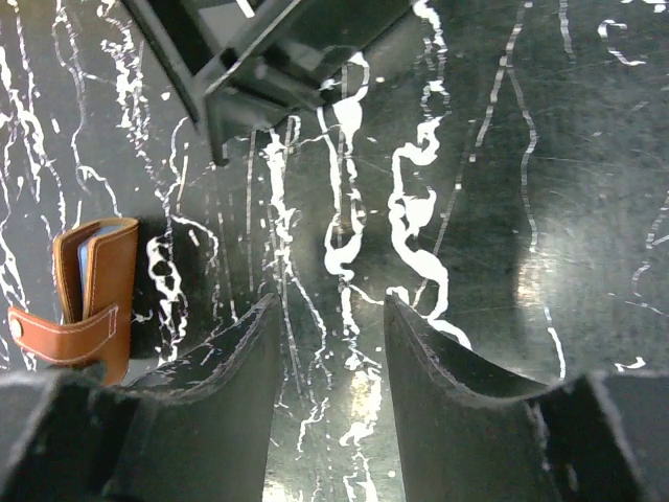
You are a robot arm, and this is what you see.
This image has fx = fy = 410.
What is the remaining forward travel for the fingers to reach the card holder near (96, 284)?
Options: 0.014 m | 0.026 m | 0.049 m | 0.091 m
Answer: 0.049 m
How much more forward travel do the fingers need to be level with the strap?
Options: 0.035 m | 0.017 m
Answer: 0.017 m
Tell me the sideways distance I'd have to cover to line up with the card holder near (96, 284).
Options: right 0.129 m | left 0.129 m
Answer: left 0.129 m
